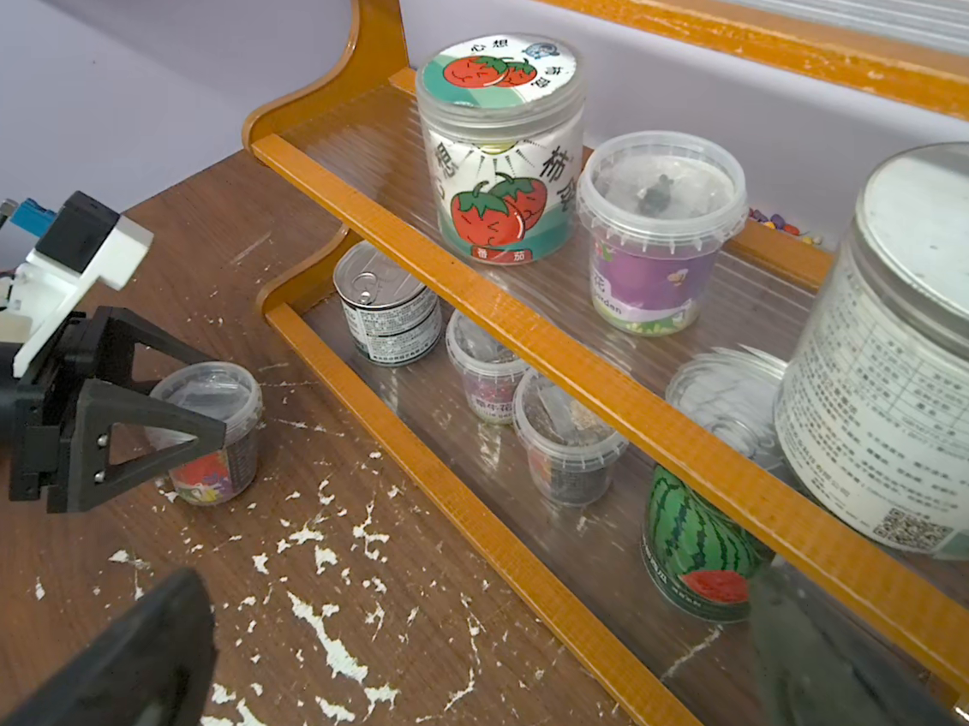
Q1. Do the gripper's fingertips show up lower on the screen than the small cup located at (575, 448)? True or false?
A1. True

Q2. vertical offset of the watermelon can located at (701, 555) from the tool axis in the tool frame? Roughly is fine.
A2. Down 14 cm

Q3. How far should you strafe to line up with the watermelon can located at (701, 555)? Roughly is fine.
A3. Right 10 cm

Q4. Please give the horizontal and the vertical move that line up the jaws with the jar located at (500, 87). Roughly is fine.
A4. Right 1 cm; up 4 cm

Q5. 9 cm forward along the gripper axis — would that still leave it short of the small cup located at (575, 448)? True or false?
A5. True

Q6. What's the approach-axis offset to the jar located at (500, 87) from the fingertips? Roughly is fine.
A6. About 21 cm

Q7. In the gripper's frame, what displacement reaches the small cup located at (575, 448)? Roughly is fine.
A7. Right 5 cm; down 13 cm; forward 18 cm

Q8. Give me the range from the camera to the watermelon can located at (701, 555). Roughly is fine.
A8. About 27 cm

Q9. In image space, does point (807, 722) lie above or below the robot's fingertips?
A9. Below

